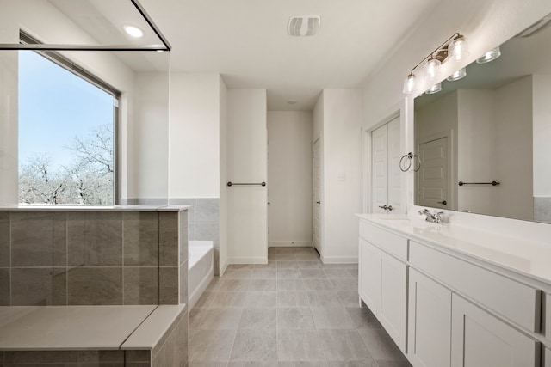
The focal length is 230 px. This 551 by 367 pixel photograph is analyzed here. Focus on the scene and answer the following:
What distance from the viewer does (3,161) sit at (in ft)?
4.13

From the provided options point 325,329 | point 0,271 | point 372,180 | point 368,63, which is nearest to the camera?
point 0,271

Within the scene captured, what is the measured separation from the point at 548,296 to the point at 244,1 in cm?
230

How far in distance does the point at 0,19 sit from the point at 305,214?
13.5 feet

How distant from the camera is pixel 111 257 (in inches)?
47.7

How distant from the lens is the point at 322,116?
3508mm

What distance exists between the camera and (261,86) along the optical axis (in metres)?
3.34

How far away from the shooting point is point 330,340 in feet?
5.66

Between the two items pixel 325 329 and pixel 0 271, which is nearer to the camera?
pixel 0 271

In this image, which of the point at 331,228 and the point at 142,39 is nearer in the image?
the point at 142,39

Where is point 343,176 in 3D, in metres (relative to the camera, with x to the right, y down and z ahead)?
(1.02, -0.10, 3.46)

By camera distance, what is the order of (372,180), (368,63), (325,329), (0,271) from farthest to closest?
(372,180)
(368,63)
(325,329)
(0,271)

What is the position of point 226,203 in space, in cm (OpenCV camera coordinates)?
(-70, 29, 335)

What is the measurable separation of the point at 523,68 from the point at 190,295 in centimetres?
276

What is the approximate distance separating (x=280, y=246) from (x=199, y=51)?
3366mm

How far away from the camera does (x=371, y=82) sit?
3127mm

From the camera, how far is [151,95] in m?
1.56

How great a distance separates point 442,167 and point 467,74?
615mm

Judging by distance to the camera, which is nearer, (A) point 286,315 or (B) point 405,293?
(B) point 405,293

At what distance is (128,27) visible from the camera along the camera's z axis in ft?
4.60

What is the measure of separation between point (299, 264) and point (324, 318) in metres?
1.41

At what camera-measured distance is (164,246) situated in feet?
3.99

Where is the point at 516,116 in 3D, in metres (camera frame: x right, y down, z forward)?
(1.22, -0.34, 1.18)
